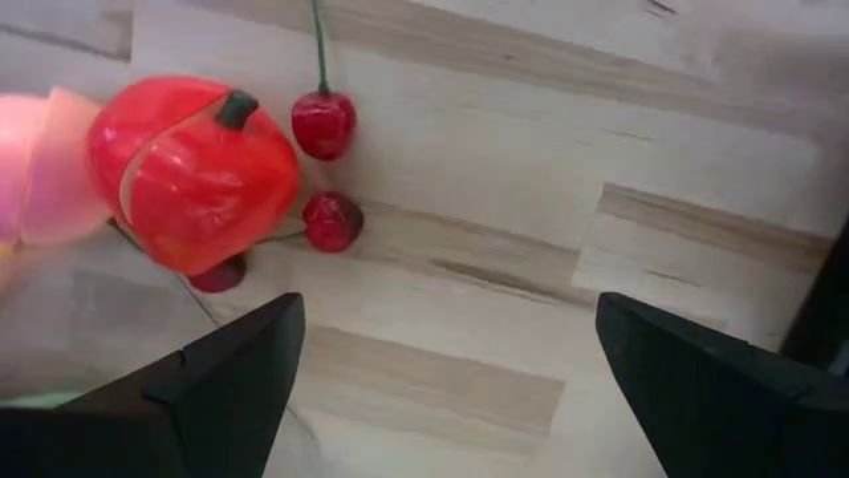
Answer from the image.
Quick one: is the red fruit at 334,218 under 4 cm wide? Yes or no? Yes
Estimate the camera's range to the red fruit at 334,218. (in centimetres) 15 cm
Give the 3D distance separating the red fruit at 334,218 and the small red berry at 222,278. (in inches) 2 in
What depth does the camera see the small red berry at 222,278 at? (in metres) 0.17 m
